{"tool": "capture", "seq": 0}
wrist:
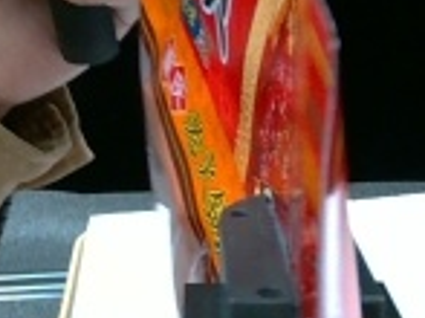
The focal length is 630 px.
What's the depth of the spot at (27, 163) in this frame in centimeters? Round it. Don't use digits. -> thirty centimetres
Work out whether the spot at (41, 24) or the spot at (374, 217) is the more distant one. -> the spot at (374, 217)
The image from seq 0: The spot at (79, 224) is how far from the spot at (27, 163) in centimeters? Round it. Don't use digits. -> one hundred thirty-three centimetres
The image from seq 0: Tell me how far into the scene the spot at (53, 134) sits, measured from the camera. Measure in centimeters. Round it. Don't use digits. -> thirty-one centimetres
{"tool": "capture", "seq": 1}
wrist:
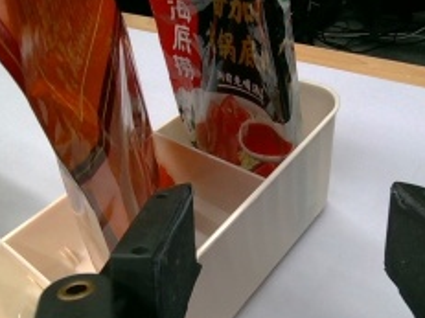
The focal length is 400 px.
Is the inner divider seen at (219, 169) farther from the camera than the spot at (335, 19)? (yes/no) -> no
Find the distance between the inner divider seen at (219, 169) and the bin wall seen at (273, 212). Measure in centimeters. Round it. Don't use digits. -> six centimetres
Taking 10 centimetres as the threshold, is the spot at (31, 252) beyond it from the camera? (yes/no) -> yes
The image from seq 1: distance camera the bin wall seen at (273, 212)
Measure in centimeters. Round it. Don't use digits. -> twenty-two centimetres
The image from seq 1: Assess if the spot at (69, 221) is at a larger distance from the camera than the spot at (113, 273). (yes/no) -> yes
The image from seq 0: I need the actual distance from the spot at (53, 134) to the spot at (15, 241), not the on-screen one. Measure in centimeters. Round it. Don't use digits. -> one hundred thirty-three centimetres
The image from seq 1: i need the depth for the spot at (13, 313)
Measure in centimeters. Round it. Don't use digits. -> twenty-seven centimetres
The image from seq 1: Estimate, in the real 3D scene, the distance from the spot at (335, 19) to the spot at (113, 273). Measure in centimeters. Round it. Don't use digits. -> two hundred twenty-eight centimetres
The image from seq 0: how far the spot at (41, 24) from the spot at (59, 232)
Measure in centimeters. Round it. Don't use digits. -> one hundred thirty-seven centimetres
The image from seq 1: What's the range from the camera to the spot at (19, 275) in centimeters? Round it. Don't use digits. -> twenty-seven centimetres
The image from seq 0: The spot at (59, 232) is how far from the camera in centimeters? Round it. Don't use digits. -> one hundred fifty-seven centimetres
